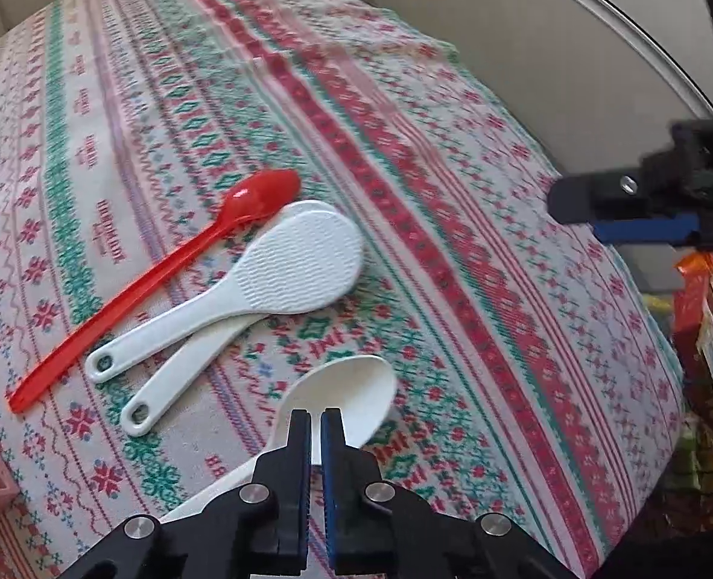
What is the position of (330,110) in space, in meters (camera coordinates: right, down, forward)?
(-0.014, -0.114, 0.216)

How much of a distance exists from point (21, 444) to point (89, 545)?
0.06 metres

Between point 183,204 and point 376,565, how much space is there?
0.18 metres

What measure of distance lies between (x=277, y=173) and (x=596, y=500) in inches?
10.21

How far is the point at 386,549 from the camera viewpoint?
0.202ft

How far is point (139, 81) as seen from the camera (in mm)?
210

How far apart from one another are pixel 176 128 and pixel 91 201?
0.221 feet

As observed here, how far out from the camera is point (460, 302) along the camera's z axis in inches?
7.18

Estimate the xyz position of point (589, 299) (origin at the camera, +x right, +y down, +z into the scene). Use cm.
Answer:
(15.0, 0.3, 20.5)

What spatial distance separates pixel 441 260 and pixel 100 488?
0.20 meters

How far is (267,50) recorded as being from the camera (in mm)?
240

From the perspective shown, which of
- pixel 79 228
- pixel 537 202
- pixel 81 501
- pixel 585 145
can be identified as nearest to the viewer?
pixel 81 501

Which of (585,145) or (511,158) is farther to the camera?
(585,145)

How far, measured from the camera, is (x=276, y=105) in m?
0.21

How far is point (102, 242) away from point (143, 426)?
3.76 inches

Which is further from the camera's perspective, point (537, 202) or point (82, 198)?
point (537, 202)

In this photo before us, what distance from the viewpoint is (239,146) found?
19.3cm

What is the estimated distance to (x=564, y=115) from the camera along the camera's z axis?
550 millimetres

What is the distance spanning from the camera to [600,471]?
0.17 m

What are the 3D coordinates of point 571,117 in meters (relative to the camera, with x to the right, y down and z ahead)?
(0.394, -0.317, 0.540)

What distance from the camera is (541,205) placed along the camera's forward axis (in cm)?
22.3

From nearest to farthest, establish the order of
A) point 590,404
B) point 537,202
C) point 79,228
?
1. point 79,228
2. point 590,404
3. point 537,202
